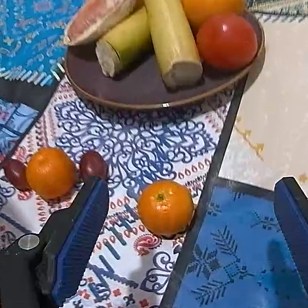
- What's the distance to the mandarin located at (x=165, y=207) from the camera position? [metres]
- About 0.174 m.
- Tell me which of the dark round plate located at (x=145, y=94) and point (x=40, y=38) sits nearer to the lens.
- The dark round plate located at (x=145, y=94).
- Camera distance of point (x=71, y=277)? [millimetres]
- About 80 mm.
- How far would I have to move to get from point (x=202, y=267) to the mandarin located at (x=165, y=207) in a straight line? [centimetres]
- About 4.5 cm.
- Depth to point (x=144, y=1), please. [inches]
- About 9.6 in.
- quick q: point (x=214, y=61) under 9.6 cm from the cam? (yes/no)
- No.
